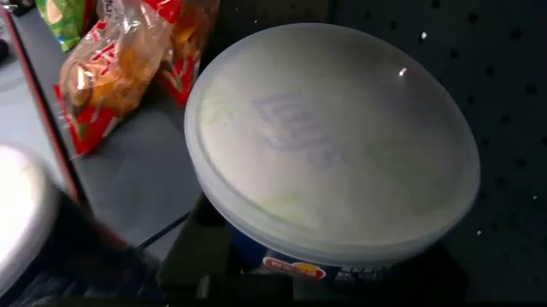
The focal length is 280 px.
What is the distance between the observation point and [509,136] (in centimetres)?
19.9

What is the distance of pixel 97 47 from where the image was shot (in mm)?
349

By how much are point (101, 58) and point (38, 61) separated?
272 millimetres

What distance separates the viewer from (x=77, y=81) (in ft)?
1.151

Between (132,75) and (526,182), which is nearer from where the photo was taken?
(526,182)

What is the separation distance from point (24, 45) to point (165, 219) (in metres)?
0.510

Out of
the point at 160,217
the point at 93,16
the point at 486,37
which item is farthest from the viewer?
the point at 93,16

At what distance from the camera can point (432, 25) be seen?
0.657 feet

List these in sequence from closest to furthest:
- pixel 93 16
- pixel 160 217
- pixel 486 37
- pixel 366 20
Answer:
pixel 486 37 → pixel 366 20 → pixel 160 217 → pixel 93 16

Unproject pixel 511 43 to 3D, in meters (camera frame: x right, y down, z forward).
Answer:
(0.144, -0.068, 0.171)

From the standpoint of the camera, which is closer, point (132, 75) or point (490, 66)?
point (490, 66)

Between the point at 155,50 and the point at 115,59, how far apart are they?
0.151 ft

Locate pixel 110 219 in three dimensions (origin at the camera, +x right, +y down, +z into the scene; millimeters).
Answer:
(-178, 70, 312)

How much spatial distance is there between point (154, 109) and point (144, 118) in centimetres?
2.0

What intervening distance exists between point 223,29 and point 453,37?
343mm

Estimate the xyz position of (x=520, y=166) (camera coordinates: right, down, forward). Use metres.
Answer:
(0.178, 0.007, 0.203)

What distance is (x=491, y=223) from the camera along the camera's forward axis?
24.8 centimetres

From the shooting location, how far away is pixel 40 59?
20.07 inches

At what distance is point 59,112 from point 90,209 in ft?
0.648

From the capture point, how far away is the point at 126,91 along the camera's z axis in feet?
1.209

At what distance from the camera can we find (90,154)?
37.0 cm

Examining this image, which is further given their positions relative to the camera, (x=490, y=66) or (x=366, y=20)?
(x=366, y=20)

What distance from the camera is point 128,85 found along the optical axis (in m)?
0.363
